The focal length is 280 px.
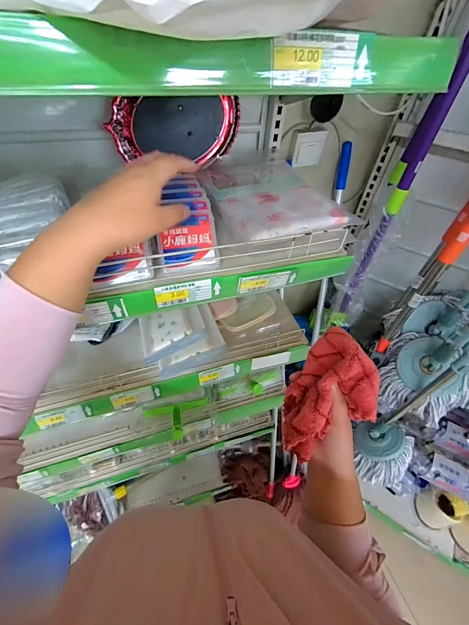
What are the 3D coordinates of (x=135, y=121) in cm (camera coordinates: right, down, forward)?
(-17.8, -34.2, 50.8)

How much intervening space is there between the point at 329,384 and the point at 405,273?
84.8 centimetres

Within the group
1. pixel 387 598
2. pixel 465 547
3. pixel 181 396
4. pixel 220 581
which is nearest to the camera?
pixel 220 581

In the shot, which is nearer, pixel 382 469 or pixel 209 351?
pixel 209 351

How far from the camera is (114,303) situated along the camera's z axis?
370mm

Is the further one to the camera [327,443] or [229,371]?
[229,371]

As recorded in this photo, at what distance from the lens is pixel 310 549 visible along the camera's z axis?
11.12 inches

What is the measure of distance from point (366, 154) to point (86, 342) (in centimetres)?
91.1

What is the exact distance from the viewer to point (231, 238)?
0.459 m

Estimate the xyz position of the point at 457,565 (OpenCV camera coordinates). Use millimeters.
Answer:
(873, 992, 1108)

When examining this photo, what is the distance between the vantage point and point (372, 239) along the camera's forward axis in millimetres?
715

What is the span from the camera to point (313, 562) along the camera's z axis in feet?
0.874

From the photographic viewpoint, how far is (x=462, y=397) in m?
0.763

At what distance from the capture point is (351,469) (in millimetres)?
390

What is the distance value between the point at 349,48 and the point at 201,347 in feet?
1.472

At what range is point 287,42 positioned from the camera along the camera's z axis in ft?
0.760

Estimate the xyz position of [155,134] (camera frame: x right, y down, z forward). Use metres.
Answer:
(-0.148, -0.336, 0.532)

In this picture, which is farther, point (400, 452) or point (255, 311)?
point (400, 452)

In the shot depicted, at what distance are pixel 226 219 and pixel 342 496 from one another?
0.440 metres

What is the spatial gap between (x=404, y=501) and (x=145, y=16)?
167.6 centimetres

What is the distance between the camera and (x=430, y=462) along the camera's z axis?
3.110ft

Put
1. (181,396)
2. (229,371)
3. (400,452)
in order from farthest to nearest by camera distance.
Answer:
(400,452)
(181,396)
(229,371)

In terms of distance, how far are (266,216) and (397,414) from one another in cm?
77.1
